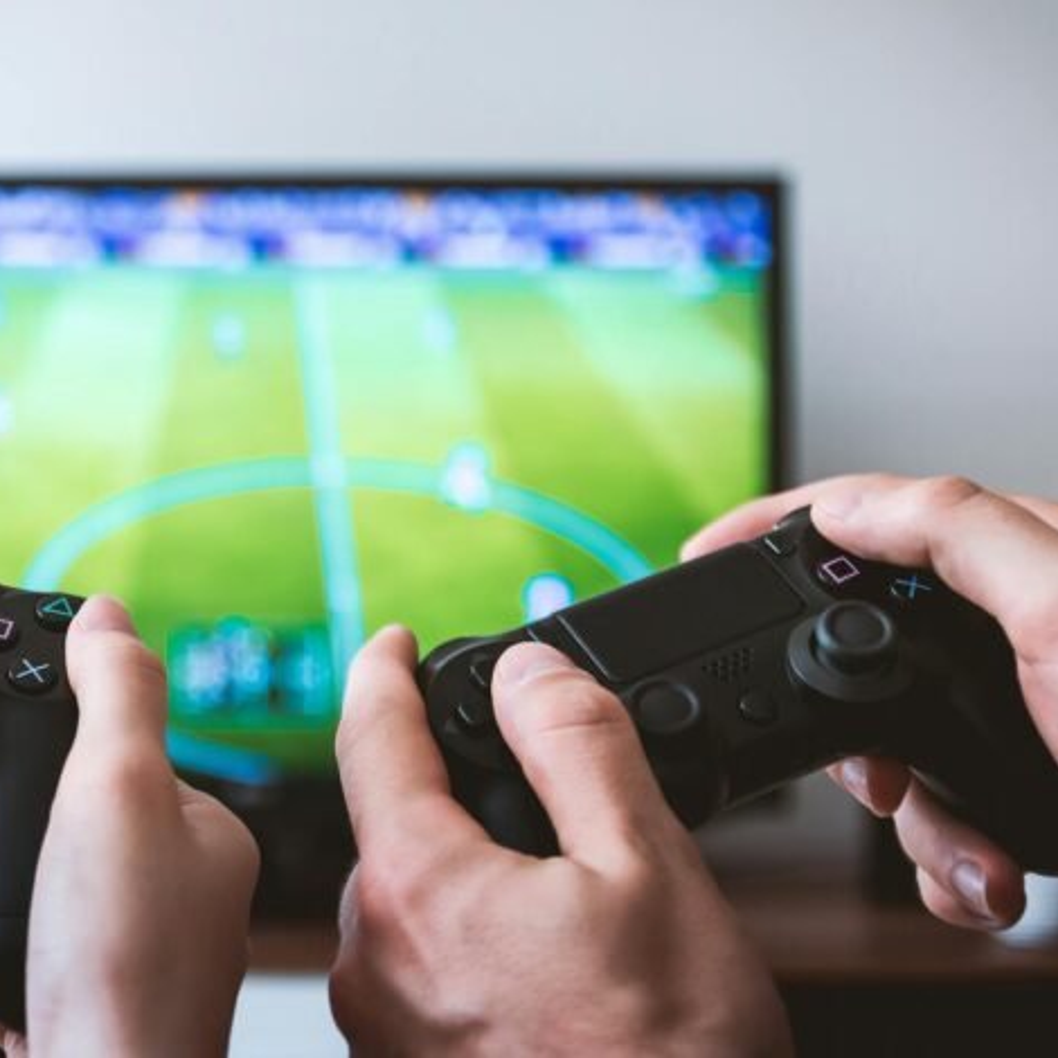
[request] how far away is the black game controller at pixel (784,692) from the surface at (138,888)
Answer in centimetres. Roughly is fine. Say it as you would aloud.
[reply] Seventeen centimetres.
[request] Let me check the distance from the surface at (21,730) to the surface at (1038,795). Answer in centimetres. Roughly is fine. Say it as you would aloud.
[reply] Twenty-five centimetres.
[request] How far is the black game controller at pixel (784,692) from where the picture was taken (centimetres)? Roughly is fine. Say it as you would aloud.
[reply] Fifty-five centimetres.
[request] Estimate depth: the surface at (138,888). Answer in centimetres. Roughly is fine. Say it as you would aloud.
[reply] Forty-eight centimetres.
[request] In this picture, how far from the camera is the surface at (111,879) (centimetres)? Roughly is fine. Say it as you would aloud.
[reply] Forty-eight centimetres.
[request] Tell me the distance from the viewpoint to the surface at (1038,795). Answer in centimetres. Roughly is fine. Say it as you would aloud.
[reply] Fifty-seven centimetres.
